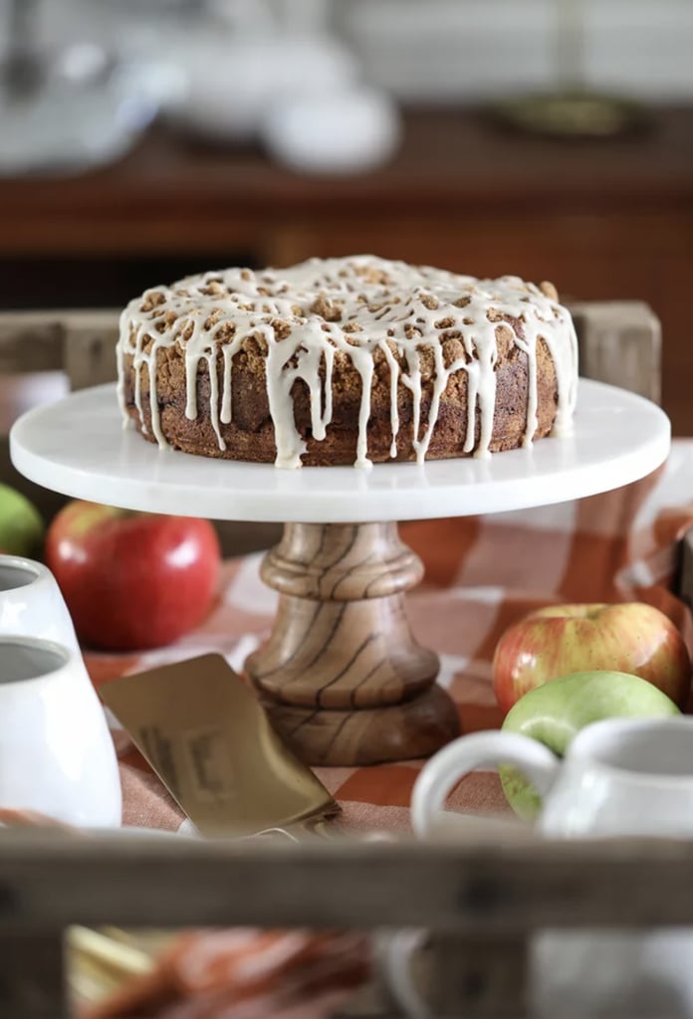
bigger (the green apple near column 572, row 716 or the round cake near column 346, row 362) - The round cake.
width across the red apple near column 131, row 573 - 9.3 centimetres.
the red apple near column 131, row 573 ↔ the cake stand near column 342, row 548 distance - 17.4 centimetres.
